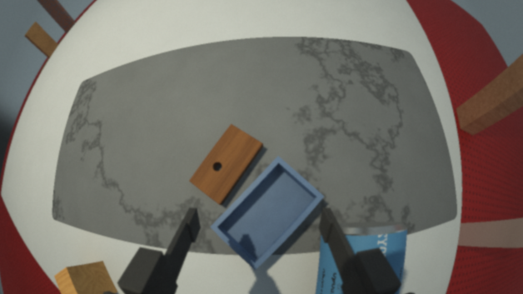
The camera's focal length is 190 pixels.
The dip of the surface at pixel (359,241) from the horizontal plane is 32 deg.
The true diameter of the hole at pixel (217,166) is 10mm.
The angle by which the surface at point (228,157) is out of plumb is 90 deg.
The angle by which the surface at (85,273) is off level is 90 deg.
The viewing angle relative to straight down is 19 deg.
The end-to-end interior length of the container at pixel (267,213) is 80mm.
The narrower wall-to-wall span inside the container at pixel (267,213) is 46mm.
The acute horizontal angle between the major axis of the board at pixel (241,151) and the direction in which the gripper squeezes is 56 deg.
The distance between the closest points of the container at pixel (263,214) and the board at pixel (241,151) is 10mm.
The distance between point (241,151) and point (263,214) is 64mm.
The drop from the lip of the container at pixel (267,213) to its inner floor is 15mm.
